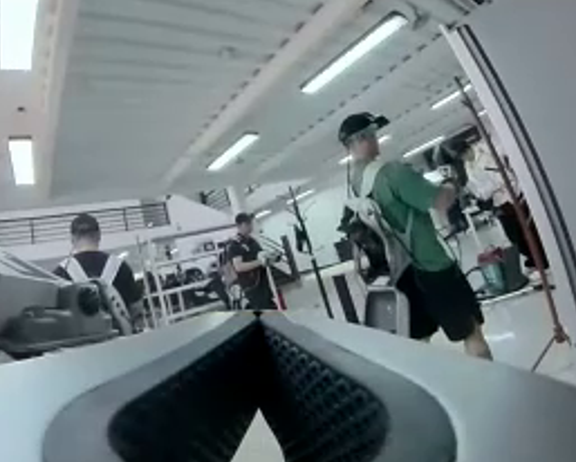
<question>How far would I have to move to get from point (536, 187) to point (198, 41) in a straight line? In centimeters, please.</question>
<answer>Looks like 254 cm.</answer>
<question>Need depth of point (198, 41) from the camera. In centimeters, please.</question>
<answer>It's 235 cm away.</answer>
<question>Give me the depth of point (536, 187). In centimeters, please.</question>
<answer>68 cm or so.</answer>
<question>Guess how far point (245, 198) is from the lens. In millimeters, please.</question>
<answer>Roughly 4226 mm.</answer>
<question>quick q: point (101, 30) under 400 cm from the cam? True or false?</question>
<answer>True</answer>
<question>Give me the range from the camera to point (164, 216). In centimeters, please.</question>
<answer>It's 405 cm away.</answer>
